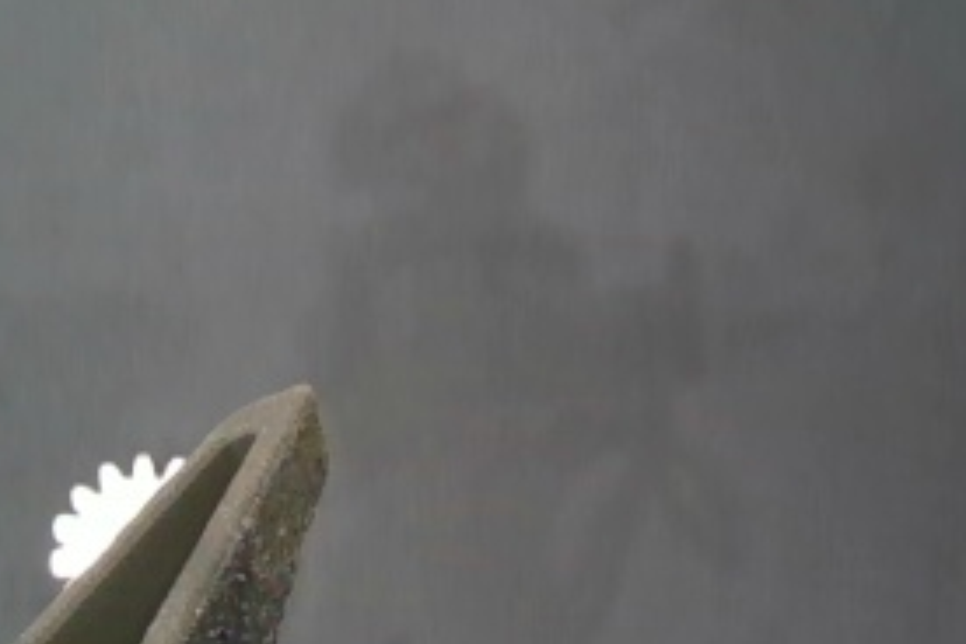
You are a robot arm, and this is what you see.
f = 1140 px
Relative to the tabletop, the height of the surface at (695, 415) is 0 millimeters.
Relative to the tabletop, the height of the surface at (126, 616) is 268 millimeters.
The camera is 367 millimeters above the tabletop.
